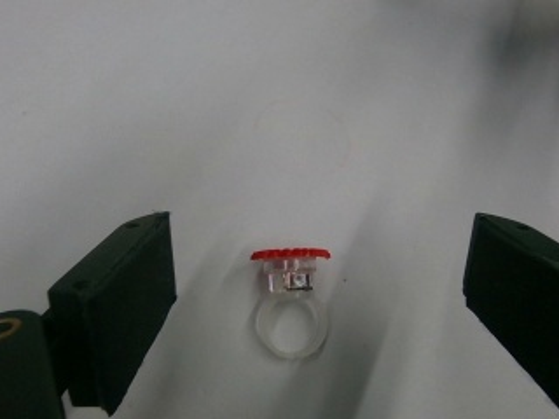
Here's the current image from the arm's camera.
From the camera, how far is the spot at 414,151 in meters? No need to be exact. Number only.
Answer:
0.17
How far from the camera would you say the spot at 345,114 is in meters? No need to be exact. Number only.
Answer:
0.17
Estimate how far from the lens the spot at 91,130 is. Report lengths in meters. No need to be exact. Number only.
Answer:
0.14
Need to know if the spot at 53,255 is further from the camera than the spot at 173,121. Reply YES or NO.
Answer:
NO.
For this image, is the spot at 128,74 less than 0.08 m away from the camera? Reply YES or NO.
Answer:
NO.
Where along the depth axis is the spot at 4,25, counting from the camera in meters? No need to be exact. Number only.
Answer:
0.16
